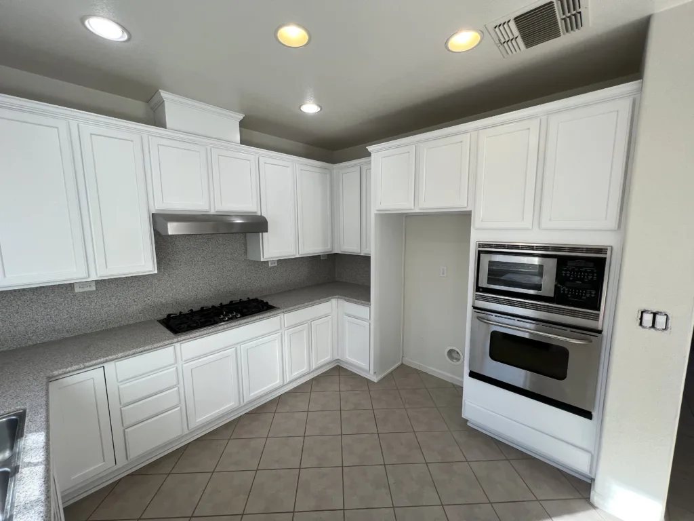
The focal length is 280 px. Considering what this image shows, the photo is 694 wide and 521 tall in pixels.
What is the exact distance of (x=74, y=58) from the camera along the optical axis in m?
1.72

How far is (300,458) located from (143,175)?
241 centimetres

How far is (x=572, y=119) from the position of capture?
5.62 feet

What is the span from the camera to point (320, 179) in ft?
10.8

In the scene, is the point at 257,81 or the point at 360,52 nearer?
the point at 360,52

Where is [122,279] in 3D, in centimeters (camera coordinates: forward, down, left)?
(226, 15, 180)

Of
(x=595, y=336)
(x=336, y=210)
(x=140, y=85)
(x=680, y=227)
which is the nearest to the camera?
(x=680, y=227)

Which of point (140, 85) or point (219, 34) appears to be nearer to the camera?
point (219, 34)

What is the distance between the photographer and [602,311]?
1.69m

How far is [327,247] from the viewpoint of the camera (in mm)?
3471

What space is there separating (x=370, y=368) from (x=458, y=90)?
2.74 metres

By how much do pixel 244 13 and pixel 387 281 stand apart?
244 centimetres

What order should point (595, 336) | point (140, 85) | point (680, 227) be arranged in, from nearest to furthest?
1. point (680, 227)
2. point (595, 336)
3. point (140, 85)

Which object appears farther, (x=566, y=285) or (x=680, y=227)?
(x=566, y=285)

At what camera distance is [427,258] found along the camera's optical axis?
10.3ft

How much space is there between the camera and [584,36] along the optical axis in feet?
5.10

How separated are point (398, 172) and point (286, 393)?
2490mm

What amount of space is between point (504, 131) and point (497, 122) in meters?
0.09

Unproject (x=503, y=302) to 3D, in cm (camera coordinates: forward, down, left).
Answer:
(206, 31, -114)

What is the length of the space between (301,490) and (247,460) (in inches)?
20.2

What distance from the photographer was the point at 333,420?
253 centimetres

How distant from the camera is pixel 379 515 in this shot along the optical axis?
1.71 metres

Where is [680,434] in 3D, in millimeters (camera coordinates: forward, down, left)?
(2305, 1421, -2722)
